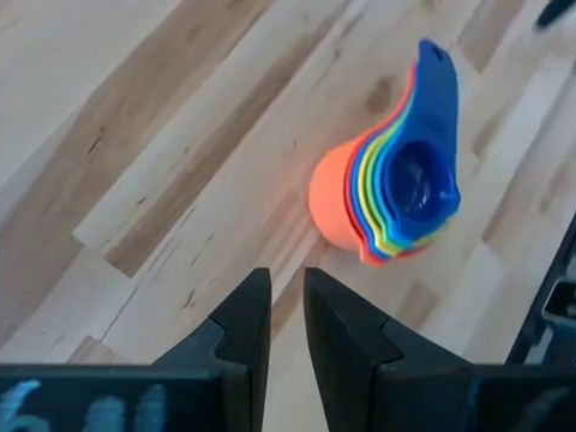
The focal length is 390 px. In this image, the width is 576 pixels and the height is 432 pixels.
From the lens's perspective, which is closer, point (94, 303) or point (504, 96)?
point (94, 303)

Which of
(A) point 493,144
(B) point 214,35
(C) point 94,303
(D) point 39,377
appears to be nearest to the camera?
(D) point 39,377

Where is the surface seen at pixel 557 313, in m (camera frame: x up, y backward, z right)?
(-0.088, -0.368, 0.242)

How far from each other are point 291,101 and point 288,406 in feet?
0.713

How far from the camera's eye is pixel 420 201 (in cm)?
25.1

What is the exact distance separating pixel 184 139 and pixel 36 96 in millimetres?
87

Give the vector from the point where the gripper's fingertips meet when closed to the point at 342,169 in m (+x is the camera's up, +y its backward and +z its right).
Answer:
(0.048, -0.128, 0.031)

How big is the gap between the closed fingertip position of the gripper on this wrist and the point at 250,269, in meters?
0.158

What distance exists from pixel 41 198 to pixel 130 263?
0.062 metres

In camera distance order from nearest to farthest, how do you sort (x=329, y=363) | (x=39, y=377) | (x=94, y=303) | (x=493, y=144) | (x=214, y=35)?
1. (x=39, y=377)
2. (x=329, y=363)
3. (x=94, y=303)
4. (x=214, y=35)
5. (x=493, y=144)

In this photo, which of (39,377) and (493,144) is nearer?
(39,377)

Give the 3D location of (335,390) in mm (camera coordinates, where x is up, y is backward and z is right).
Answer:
(-36, -80, 10)

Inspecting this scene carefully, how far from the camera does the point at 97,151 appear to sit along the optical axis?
8.79 inches

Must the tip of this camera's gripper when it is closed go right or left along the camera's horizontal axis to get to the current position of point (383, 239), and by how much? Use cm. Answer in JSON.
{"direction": "right", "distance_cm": 5.4}

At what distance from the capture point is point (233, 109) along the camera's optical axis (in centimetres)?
26.2

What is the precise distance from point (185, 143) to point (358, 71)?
151mm

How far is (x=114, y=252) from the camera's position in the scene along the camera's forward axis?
0.740ft

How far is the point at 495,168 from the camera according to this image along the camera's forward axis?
37.4 cm

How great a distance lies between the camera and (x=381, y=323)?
0.243ft

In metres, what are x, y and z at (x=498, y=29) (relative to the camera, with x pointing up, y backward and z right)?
(0.176, -0.383, 0.198)

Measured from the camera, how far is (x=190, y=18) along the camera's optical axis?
0.251m

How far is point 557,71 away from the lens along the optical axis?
0.420 metres

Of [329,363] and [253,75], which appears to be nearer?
[329,363]

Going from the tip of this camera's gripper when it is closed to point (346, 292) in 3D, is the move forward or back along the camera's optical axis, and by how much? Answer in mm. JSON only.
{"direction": "back", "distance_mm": 20}

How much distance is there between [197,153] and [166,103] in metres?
0.036

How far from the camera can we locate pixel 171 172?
0.795 feet

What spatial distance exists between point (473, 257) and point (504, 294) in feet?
0.175
